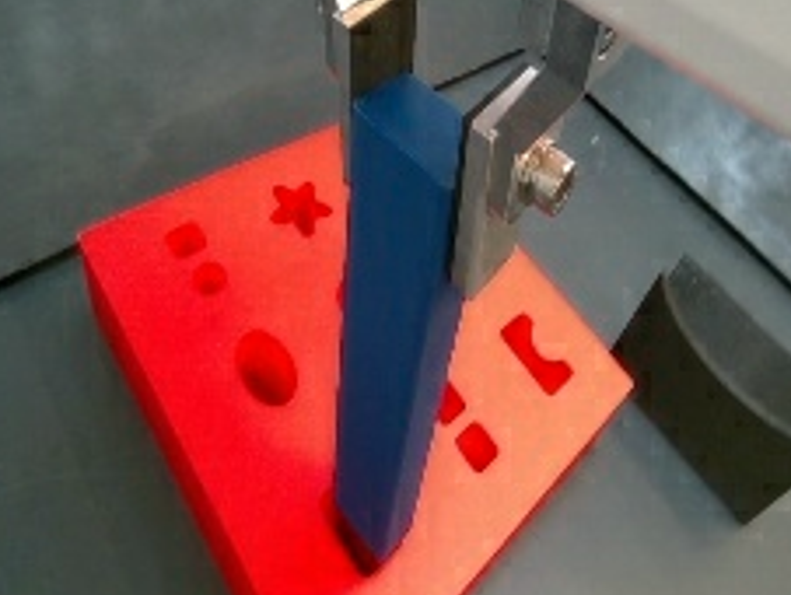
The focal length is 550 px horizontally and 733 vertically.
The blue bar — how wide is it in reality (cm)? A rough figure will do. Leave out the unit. 4
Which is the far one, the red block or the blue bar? red block
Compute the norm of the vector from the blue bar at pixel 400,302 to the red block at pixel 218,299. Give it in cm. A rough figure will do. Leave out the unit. 17
